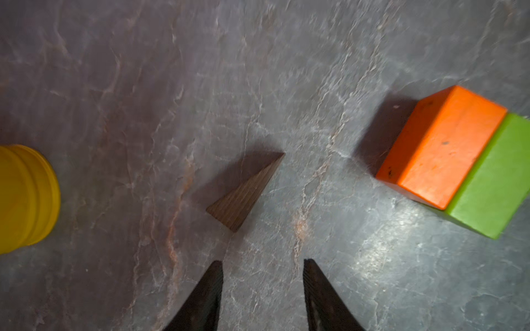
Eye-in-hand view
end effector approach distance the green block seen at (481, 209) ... 19 mm.
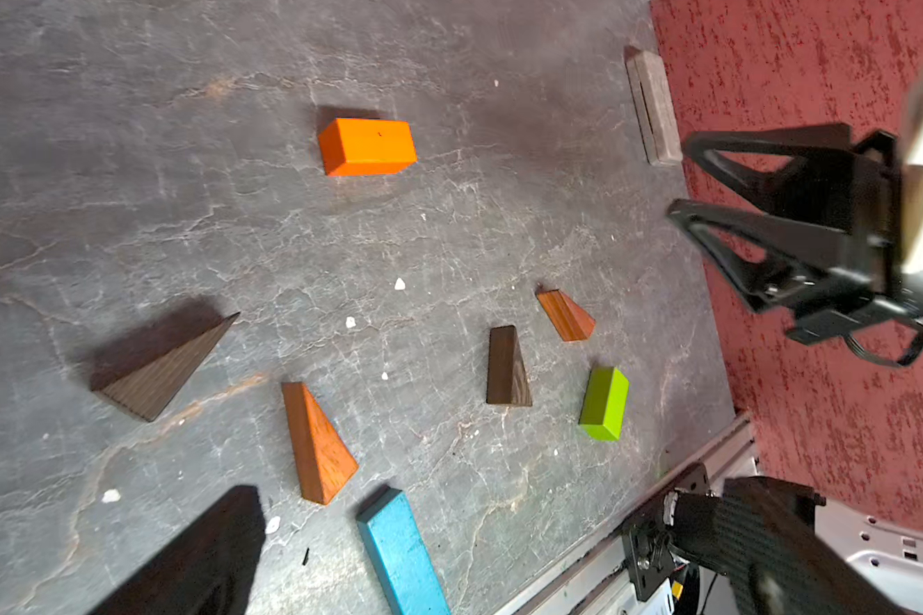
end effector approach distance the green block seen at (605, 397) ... 290 mm.
